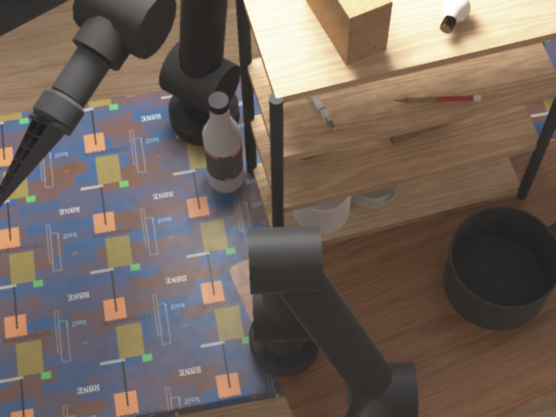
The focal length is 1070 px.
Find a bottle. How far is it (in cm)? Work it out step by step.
Pixel: (222, 146)
Endpoints: (203, 143), (241, 140)
Apparent size = √((241 − 203)² + (143 − 140)²) = 38 px
Real size ≈ 5.9 cm
Depth = focal length × real size / apparent size = 1070 × 5.9 / 38 = 166.1 cm
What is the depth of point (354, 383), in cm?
143.8
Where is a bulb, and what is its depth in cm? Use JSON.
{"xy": [453, 14], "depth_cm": 133.9}
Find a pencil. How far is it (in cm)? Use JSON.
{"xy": [440, 99], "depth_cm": 147.9}
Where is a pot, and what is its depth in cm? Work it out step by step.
Pixel: (500, 268)
Endpoints: (487, 328), (516, 209)
Apparent size = √((516 − 487)² + (328 − 209)²) = 122 px
Real size ≈ 19.0 cm
Depth = focal length × real size / apparent size = 1070 × 19.0 / 122 = 166.6 cm
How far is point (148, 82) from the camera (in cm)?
273.9
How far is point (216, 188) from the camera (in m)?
1.77
